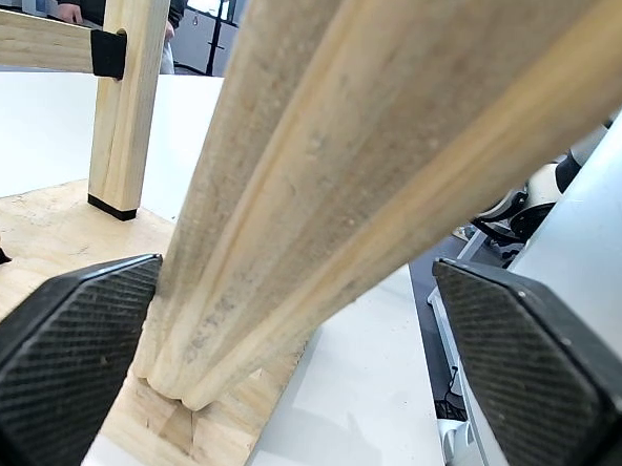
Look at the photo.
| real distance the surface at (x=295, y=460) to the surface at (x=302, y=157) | 6.4 inches |
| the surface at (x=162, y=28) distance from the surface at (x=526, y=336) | 10.6 inches |
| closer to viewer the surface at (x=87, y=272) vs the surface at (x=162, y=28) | the surface at (x=87, y=272) |
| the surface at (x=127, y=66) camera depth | 8.7 inches |
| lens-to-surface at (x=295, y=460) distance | 6.3 inches |
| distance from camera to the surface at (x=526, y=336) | 2.4 inches |
